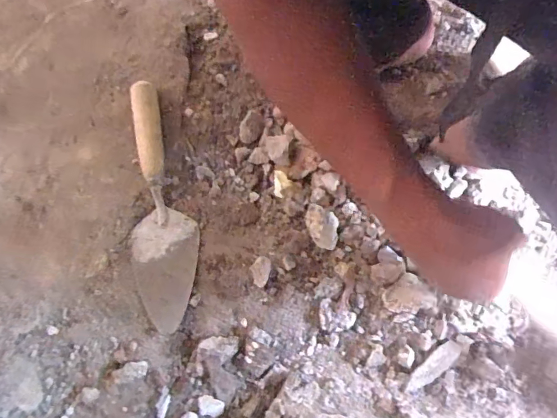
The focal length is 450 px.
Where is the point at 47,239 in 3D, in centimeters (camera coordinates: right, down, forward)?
(-28.1, 3.7, 54.2)

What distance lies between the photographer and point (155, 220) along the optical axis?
55.8 centimetres

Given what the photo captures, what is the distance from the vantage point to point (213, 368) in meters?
0.480

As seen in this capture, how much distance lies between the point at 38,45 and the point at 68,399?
18.88 inches

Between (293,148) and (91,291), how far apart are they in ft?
0.961

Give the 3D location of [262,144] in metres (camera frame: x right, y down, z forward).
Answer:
(-0.021, -0.083, 0.577)

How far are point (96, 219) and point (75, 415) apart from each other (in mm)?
218

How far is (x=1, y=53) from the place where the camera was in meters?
0.632

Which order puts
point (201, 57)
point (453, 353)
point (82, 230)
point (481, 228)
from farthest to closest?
point (201, 57), point (82, 230), point (453, 353), point (481, 228)

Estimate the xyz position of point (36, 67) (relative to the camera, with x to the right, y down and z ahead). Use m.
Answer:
(-0.335, -0.196, 0.613)

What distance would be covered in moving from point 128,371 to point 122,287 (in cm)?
9.3

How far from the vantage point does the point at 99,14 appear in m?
0.632

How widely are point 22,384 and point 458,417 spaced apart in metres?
0.452

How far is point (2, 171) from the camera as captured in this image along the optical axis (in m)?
0.575

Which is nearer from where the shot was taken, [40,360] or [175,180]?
[40,360]

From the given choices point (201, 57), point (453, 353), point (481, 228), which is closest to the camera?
point (481, 228)

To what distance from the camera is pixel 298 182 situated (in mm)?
549

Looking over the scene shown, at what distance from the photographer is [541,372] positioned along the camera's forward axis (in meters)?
0.496

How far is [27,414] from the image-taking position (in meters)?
0.468

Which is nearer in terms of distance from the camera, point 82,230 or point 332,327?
point 332,327

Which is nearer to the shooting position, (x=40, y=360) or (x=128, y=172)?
(x=40, y=360)

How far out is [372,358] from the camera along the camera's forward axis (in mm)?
480

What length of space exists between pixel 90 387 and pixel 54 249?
0.550 ft
